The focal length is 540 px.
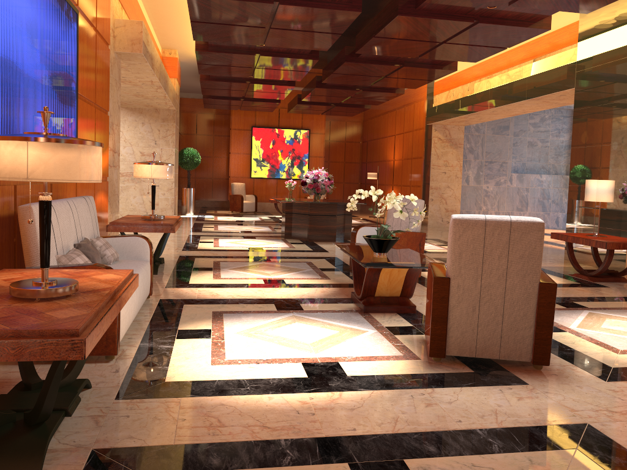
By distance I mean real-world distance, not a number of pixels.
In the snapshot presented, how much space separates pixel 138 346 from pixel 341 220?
23.3 feet

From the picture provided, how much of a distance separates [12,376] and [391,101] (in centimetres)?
1607

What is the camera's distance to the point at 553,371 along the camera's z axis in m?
3.39

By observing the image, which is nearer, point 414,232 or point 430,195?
point 414,232

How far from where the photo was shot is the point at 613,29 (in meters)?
7.77

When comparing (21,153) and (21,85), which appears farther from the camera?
(21,85)

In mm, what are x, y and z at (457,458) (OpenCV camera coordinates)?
(603, 1026, 2268)

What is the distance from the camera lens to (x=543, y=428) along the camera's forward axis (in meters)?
2.58

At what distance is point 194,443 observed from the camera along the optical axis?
2321 mm

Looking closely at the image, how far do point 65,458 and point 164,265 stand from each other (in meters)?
4.80

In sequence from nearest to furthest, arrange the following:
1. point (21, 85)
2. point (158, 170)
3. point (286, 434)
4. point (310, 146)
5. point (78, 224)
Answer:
point (286, 434)
point (21, 85)
point (78, 224)
point (158, 170)
point (310, 146)

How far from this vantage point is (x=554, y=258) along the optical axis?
8.85 meters

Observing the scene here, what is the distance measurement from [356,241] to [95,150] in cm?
464

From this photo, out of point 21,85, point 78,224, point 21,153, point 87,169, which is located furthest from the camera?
point 78,224

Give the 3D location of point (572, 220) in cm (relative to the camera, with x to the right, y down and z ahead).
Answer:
(409, 12, 855)

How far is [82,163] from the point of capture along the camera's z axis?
2.21 m

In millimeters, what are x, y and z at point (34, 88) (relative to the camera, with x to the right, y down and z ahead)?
(-1928, -864, 3751)

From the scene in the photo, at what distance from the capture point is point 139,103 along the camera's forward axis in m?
12.3

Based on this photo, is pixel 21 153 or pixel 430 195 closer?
pixel 21 153

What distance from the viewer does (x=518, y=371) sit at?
336 cm

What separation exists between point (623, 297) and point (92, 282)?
547cm

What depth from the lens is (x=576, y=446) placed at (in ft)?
7.91

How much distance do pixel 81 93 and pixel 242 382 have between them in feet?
11.7
